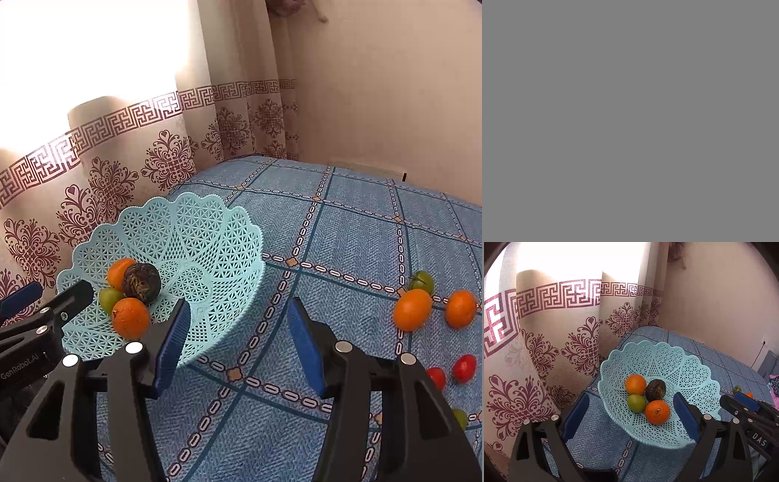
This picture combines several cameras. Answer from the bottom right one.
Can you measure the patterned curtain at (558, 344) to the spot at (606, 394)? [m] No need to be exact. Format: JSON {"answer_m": 0.15}
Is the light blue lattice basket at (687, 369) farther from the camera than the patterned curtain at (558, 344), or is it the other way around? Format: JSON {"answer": "light blue lattice basket"}
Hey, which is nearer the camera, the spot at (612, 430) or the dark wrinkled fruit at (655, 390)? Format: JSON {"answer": "spot at (612, 430)"}
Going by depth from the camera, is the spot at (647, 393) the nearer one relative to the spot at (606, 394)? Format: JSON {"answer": false}
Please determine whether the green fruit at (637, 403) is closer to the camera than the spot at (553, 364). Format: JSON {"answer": true}
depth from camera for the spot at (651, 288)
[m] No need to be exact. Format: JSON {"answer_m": 0.52}
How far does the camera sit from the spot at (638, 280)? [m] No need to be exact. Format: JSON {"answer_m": 0.40}
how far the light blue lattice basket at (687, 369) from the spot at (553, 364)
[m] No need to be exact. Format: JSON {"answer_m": 0.31}
